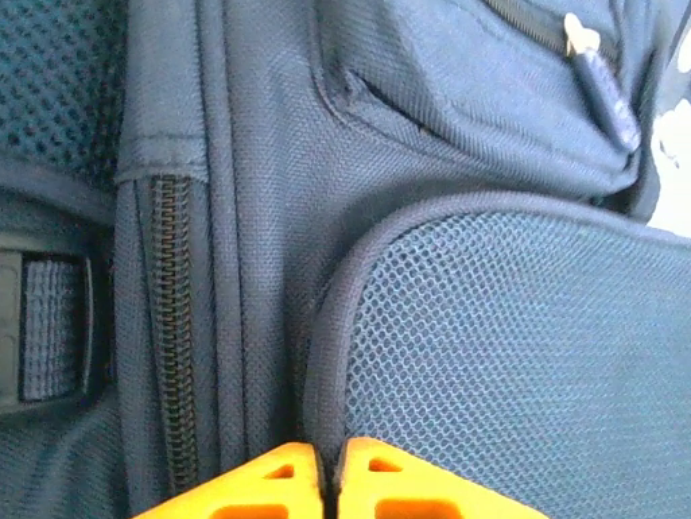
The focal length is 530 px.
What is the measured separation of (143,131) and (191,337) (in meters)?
0.04

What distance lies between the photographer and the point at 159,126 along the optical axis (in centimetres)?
9.1

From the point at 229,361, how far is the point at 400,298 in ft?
0.11

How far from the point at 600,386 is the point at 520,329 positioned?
0.04 meters

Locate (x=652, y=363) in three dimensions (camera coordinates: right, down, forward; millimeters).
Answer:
(89, 30, 155)

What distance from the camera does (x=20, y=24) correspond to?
0.09 m

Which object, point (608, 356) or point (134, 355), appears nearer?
point (134, 355)

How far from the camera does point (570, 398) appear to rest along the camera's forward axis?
13.2cm

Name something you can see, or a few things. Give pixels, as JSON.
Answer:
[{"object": "mesh pocket", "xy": [544, 360]}]

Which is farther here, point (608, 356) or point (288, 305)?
point (608, 356)

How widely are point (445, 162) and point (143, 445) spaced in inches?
3.46

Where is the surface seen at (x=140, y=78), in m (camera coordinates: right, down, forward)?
(-0.036, -0.031, 0.091)

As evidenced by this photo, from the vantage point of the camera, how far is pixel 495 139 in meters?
0.13

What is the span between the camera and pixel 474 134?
0.407 ft

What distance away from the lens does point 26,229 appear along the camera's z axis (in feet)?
0.31

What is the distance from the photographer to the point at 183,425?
9.3 cm

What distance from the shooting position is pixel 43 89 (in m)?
0.09
